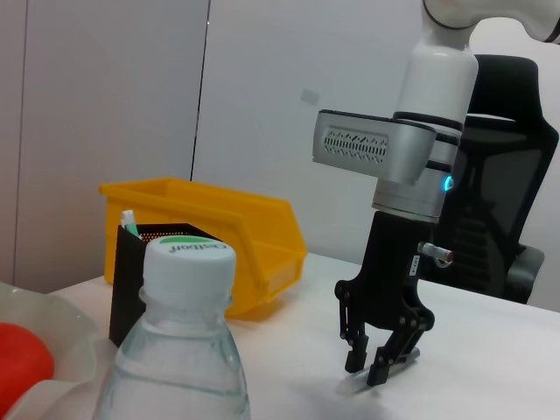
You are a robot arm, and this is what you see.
Determine whether pixel [556, 181] is positioned at a distance of less than 90 cm from the camera. No.
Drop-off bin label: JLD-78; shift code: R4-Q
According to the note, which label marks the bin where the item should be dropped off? Bin label JLD-78
How far away from the viewer does pixel [308, 31] sit? I'd say 86.7 cm.
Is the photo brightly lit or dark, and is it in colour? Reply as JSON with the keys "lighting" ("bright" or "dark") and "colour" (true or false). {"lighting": "bright", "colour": true}
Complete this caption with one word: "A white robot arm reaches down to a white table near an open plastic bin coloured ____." Yellow
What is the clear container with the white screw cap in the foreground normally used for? Holding drinking water
Work out how far the bottle cap near [187, 254] is from the camera's viewpoint. Depth: 17.8 cm.
